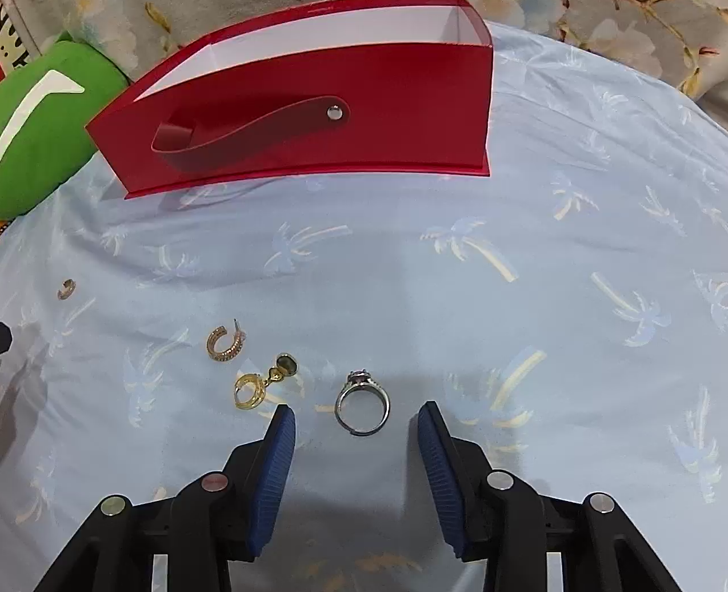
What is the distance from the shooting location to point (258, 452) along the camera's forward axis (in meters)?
0.088

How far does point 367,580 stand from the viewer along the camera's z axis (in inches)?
3.46

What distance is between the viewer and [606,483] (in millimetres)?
96

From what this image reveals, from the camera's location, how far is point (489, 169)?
0.735ft

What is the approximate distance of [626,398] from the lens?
0.379 feet

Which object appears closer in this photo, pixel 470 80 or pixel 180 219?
pixel 470 80

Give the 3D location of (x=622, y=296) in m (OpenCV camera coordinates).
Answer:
(0.134, -0.003, 0.149)

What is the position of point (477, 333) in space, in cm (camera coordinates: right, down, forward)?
(4.8, 1.5, 14.5)

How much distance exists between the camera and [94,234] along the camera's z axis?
0.250 meters

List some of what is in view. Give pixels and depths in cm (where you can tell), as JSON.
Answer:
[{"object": "gold charm earring", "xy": [263, 383], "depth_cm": 14.1}, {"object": "stone", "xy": [362, 403], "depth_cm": 13.1}, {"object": "green round cushion", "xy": [30, 126]}, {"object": "red box", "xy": [310, 109], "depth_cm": 19.9}, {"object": "gold hoop", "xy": [226, 341]}]

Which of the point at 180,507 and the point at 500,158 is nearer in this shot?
the point at 180,507

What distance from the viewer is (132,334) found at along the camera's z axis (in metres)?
0.167

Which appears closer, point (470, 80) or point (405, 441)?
point (405, 441)

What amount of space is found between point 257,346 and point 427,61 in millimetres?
175

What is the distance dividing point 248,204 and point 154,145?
86 millimetres

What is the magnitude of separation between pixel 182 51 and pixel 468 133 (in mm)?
364

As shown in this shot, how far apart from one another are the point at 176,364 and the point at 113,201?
0.249 m

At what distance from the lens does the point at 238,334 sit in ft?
0.518
